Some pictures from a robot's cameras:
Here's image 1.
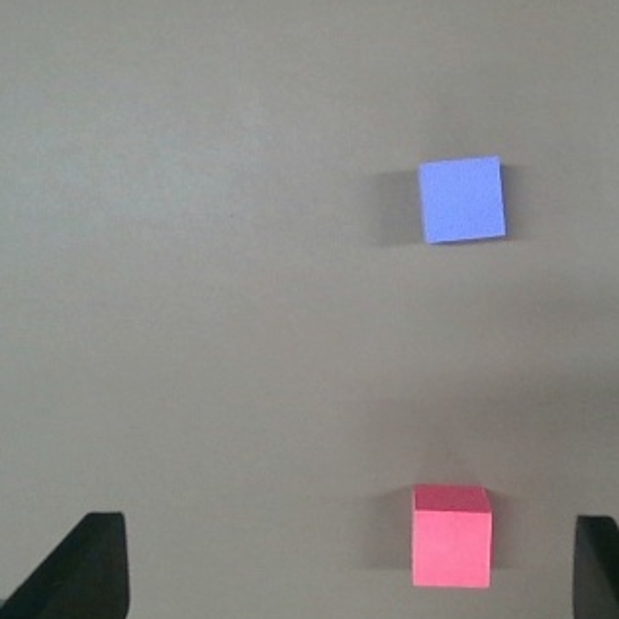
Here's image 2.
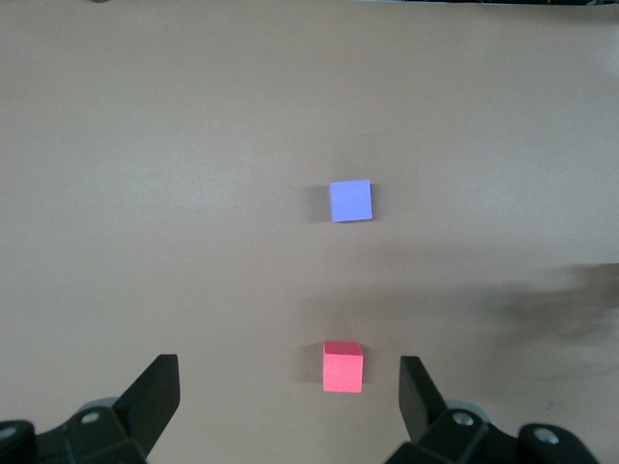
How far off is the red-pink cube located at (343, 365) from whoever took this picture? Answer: Roughly 59.8 cm from the viewpoint.
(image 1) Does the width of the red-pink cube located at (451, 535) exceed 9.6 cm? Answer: No
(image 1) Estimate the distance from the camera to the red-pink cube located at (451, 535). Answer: Looks like 59.9 cm.
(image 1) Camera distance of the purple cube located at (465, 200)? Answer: Somewhere near 57.9 cm.
